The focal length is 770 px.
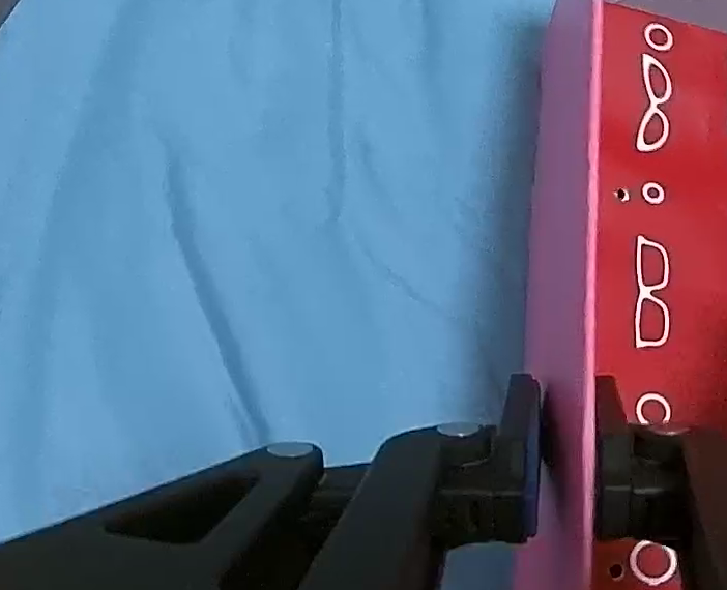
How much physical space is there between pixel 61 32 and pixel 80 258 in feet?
0.373

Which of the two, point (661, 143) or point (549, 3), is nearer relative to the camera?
point (661, 143)

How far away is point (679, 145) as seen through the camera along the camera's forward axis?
23.1cm

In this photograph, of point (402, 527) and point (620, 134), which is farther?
point (620, 134)

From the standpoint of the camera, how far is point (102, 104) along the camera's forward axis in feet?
0.934

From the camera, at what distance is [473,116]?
0.903 feet

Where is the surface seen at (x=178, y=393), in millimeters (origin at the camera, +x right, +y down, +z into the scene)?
(-57, 30, 232)

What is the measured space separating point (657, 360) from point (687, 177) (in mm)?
65

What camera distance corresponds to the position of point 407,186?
262 millimetres

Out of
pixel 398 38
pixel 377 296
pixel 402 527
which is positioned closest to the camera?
pixel 402 527

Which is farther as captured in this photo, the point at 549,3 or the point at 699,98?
the point at 549,3

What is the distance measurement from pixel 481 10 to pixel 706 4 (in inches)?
3.67

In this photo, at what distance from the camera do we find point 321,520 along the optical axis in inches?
3.63

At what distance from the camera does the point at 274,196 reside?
0.263 meters

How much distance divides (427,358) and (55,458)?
0.120m

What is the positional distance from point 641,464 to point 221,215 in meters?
0.186

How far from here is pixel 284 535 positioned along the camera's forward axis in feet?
0.277

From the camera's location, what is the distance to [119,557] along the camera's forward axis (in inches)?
2.87

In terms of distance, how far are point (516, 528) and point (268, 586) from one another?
0.037 metres

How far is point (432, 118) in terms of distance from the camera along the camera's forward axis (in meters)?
0.276

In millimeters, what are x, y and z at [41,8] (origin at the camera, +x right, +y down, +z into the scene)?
(-150, -121, 312)

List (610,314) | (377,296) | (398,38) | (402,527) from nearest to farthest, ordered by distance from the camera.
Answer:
(402,527), (610,314), (377,296), (398,38)

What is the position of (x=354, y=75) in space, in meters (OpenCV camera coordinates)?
(-0.005, -0.082, 0.286)
